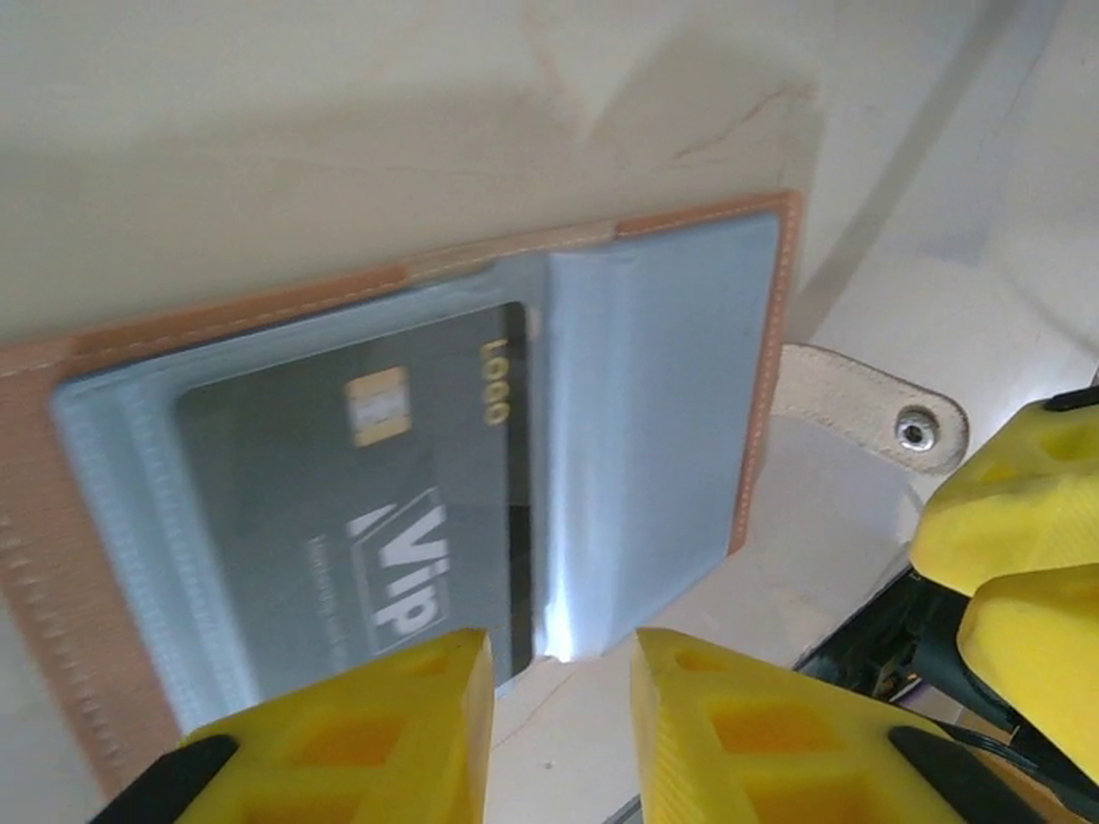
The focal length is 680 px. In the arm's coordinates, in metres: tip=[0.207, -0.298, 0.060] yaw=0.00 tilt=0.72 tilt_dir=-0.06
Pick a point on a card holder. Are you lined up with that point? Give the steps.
Card holder: at (636, 325)
Where the gripper would land if lowered vertically: (438, 553)
Gap right in the picture ~ 0.047 m
Gap up in the picture ~ 0.029 m
Picture right, in the arm's axes = (cos(yaw), sin(yaw)) = (cos(0.00), sin(0.00)) = (1.000, 0.000)
Picture up, in the arm's axes = (-sin(yaw), cos(yaw)) = (0.000, 1.000)
Move = gap right * picture right + gap up * picture up = 0.047 * (1.000, 0.000) + 0.029 * (0.000, 1.000) = (0.047, 0.029) m
New position = tip + move = (0.207, -0.298) + (0.047, 0.029) = (0.254, -0.269) m
Length of the move = sqrt(0.047**2 + 0.029**2) = 0.055 m
Lined up (within 0.02 m)? 0.055 >= 0.02, so no
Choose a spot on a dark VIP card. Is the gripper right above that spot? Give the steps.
Dark VIP card: at (361, 472)
Where the gripper would land if lowered vertically: (438, 553)
Gap right in the picture ~ -0.010 m
Gap up in the picture ~ 0.020 m
Picture right, in the arm's axes = (cos(yaw), sin(yaw)) = (cos(0.00), sin(0.00)) = (1.000, 0.000)
Picture up, in the arm's axes = (-sin(yaw), cos(yaw)) = (0.000, 1.000)
Move = gap right * picture right + gap up * picture up = -0.010 * (1.000, 0.000) + 0.020 * (0.000, 1.000) = (-0.010, 0.020) m
New position = tip + move = (0.207, -0.298) + (-0.010, 0.020) = (0.197, -0.278) m
Length of the move = sqrt((-0.010)**2 + 0.020**2) = 0.022 m
Lined up (within 0.02 m)? 0.022 >= 0.02, so no
